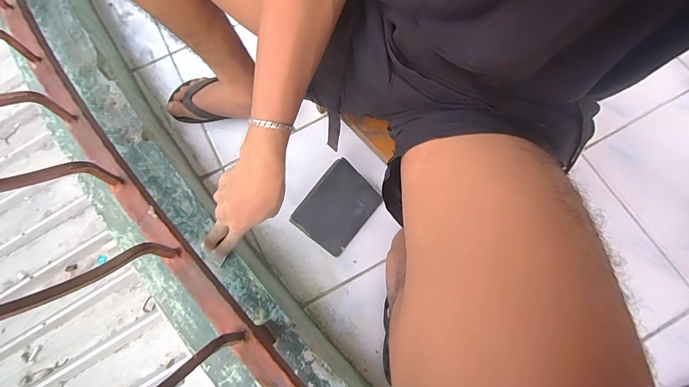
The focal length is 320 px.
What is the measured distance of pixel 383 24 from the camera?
31.7 centimetres

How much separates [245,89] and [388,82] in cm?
30.1

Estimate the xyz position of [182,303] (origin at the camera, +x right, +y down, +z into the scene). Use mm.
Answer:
(-219, 149, 439)

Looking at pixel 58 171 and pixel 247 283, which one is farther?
pixel 247 283

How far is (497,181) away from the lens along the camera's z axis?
21.5cm

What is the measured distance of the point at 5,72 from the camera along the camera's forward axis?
6.281 feet

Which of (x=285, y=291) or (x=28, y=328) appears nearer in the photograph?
(x=285, y=291)

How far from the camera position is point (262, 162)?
34.4cm

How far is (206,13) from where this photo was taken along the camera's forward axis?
0.41 metres

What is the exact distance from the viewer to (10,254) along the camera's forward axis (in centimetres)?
159.3

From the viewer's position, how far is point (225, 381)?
408 millimetres

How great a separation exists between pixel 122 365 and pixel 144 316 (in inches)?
8.21

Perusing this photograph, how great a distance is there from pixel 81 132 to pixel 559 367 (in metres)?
0.57

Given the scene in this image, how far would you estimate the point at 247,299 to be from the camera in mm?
438

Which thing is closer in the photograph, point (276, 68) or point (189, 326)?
point (276, 68)

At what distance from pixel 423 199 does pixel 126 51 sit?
750 mm

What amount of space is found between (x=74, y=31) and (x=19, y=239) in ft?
5.35

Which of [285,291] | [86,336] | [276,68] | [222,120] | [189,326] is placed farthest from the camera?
[86,336]

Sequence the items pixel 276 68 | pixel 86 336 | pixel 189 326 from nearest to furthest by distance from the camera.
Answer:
pixel 276 68 < pixel 189 326 < pixel 86 336

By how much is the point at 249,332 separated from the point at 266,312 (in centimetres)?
6.4

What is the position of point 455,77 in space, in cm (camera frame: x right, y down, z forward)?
(9.8, -10.2, 28.6)

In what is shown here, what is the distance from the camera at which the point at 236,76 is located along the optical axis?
0.51m

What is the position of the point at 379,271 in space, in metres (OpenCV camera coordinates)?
(0.060, 0.133, 0.551)
